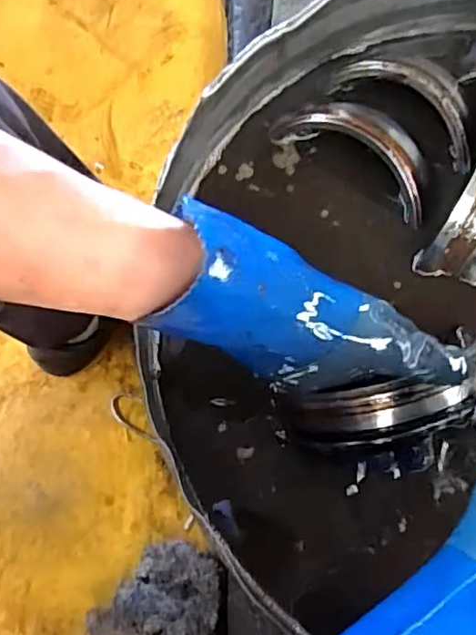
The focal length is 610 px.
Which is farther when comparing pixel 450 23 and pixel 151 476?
pixel 151 476

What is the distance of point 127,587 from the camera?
723mm

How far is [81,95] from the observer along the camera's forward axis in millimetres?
1016

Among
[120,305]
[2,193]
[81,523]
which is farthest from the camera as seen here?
[81,523]

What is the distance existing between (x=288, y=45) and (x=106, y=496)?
1.871 ft

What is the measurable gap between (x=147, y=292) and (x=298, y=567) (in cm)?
36.0

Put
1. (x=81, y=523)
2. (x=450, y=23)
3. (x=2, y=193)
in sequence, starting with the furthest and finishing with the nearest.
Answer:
(x=81, y=523)
(x=450, y=23)
(x=2, y=193)

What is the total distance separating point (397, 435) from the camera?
397mm

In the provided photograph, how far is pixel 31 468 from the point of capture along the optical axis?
82.5cm

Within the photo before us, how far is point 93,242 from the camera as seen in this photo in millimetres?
345

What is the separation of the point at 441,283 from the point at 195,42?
0.72 m

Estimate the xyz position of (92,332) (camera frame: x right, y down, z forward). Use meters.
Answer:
(-0.180, 0.023, 0.786)

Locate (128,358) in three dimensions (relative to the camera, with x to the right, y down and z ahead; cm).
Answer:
(-14.9, 6.1, 86.1)

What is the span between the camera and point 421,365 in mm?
359

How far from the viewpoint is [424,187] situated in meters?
0.54

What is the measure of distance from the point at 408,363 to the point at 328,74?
0.32 meters

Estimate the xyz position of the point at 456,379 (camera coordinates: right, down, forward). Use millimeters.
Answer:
(135, 39, 367)

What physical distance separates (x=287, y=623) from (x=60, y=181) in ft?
1.03

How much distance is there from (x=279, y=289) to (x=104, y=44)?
0.83 metres

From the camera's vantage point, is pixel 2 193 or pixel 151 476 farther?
pixel 151 476

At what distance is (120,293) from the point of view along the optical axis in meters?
0.35

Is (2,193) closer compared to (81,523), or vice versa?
(2,193)

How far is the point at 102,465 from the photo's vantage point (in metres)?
0.81
